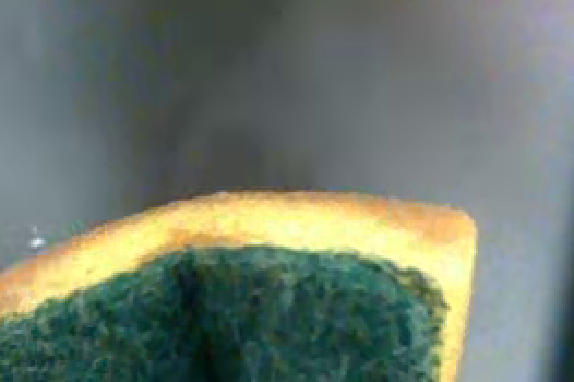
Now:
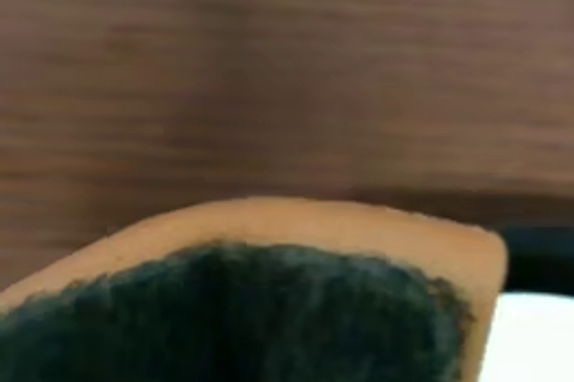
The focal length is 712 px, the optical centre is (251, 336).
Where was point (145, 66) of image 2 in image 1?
out of view
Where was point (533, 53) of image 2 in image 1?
out of view
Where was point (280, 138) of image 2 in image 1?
out of view
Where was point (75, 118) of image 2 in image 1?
out of view
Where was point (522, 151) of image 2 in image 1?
out of view
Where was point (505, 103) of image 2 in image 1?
out of view
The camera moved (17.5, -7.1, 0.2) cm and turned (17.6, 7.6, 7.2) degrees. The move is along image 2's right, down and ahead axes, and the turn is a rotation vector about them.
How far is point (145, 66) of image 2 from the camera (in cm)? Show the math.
Match in image 1: out of view, so can't triangulate
Estimated depth ~ 20.1 cm
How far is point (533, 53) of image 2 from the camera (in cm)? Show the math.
Match in image 1: out of view, so can't triangulate
Estimated depth ~ 22.5 cm
